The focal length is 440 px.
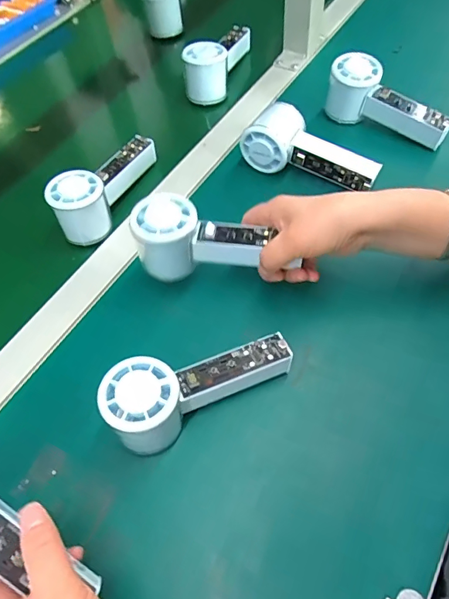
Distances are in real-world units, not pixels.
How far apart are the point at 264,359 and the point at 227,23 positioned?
0.925 metres

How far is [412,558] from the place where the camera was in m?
0.300

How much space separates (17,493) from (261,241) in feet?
0.922

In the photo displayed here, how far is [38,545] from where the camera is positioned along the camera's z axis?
0.243 m

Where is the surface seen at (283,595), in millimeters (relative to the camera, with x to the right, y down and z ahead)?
(40, 202, 298)

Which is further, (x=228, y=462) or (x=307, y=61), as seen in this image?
(x=307, y=61)

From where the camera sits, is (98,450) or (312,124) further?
(312,124)

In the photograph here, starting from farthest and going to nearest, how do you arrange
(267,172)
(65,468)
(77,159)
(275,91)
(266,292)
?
(77,159)
(275,91)
(267,172)
(266,292)
(65,468)

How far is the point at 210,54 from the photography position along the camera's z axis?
537mm

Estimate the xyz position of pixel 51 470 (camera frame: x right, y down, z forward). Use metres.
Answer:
(-0.139, 0.137, 0.349)

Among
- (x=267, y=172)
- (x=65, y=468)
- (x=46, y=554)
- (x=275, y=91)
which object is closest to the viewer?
(x=46, y=554)

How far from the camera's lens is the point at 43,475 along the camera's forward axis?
13.65 inches

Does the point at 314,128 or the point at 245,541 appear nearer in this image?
the point at 245,541

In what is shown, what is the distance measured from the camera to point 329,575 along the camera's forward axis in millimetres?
300

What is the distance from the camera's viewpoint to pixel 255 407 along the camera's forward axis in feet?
1.158

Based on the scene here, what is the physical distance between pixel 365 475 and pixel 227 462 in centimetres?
10.6

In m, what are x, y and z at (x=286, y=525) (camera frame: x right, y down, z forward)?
(0.045, 0.164, 0.316)

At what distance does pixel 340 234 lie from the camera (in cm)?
34.5

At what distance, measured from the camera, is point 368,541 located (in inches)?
12.09

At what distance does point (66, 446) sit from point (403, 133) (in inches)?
19.16

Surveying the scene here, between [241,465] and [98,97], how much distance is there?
86.0 centimetres

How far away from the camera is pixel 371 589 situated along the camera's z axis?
11.53 inches

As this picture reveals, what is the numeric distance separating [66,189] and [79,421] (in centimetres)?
22.5
